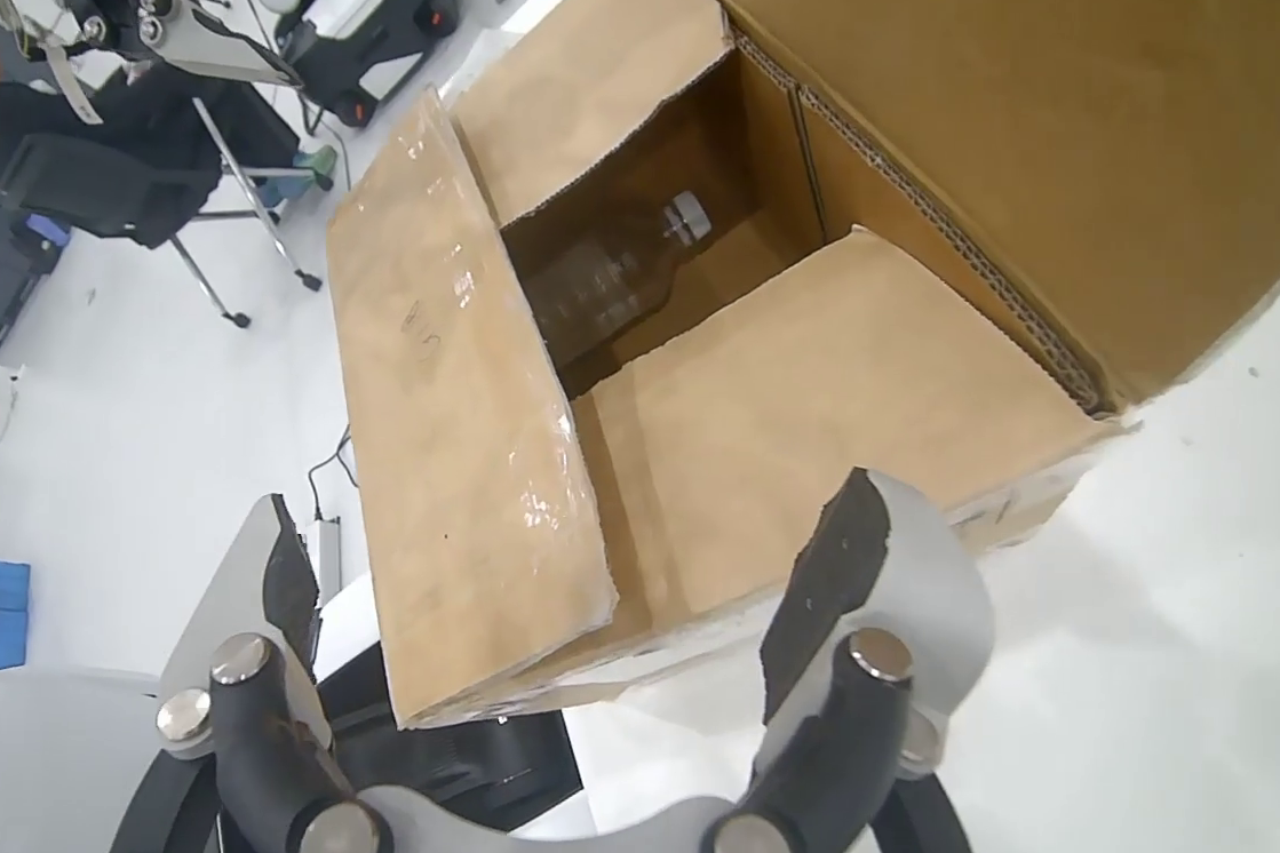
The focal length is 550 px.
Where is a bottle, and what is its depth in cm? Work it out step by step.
Location: (618, 272)
Edges: (592, 229), (646, 314)
Size in the image = √((646 − 592)² + (314 − 229)²) = 101 px
True size ≈ 6.8 cm
Depth = focal length × true size ÷ size in the image = 550 × 6.8 ÷ 101 = 37.0 cm
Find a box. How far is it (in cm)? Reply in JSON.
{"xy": [984, 164], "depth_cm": 12.4}
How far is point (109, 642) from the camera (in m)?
2.013
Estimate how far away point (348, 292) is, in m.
0.295
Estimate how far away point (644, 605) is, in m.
0.167
